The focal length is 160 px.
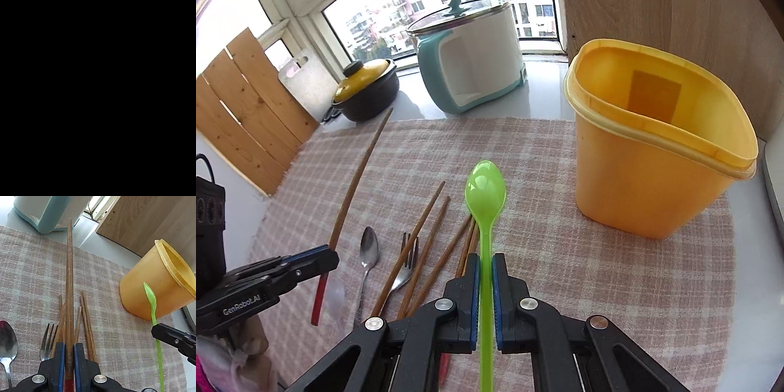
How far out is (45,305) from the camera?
0.755ft

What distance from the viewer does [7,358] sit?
0.156m

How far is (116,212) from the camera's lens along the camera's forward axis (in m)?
0.423

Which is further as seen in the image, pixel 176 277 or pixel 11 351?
pixel 176 277

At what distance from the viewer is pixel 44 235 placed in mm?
315

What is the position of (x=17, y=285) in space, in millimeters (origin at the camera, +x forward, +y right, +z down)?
(217, -119, -14)

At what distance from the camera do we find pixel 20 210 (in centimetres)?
28.8

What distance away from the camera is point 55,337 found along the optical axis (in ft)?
0.688

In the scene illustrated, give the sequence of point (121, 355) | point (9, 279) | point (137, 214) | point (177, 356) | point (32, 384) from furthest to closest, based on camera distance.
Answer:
point (137, 214)
point (177, 356)
point (121, 355)
point (9, 279)
point (32, 384)

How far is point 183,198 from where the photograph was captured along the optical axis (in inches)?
16.10

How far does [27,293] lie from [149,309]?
0.239 metres

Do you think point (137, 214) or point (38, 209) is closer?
point (38, 209)

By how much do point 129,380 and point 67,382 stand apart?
0.624 feet

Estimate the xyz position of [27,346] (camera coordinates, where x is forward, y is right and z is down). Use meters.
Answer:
(0.182, -0.088, 0.067)

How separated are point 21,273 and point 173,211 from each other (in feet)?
1.631

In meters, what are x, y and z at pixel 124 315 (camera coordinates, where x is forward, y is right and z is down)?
(0.330, 0.055, 0.044)

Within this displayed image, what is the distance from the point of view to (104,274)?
14.23 inches

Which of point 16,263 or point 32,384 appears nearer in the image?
point 32,384

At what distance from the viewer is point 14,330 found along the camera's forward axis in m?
0.183

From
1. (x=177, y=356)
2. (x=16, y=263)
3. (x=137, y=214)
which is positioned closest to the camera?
(x=16, y=263)

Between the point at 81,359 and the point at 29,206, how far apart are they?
31.6 centimetres

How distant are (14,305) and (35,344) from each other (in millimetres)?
62

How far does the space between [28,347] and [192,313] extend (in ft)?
1.812
